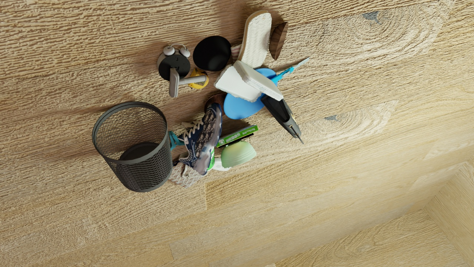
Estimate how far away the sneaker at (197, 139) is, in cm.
117.7
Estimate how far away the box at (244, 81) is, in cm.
107.0
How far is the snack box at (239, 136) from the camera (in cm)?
129.6
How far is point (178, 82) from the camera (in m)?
0.991
